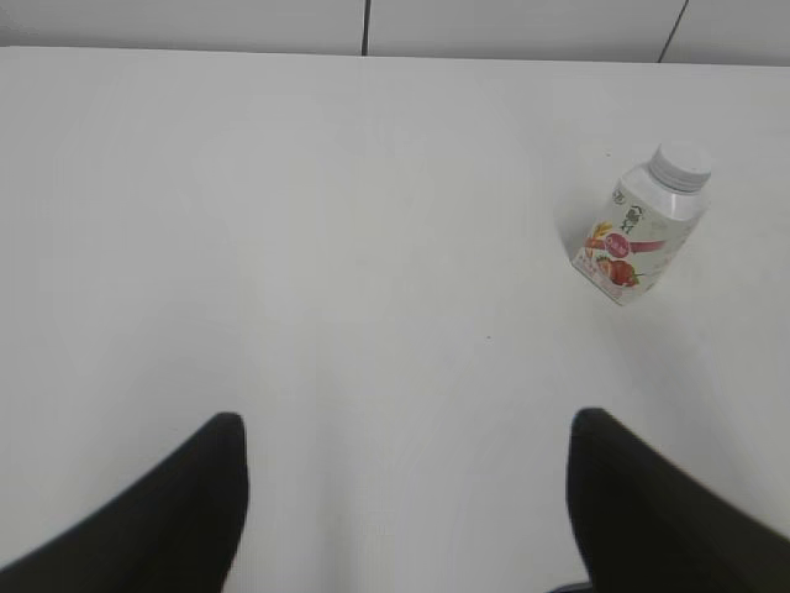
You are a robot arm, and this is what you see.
to line up with the gripper, the white cap at pixel [681, 166] should go in the frame to the left.
As viewed by the camera, the gripper fingers sit, relative to the bottle, on the left.
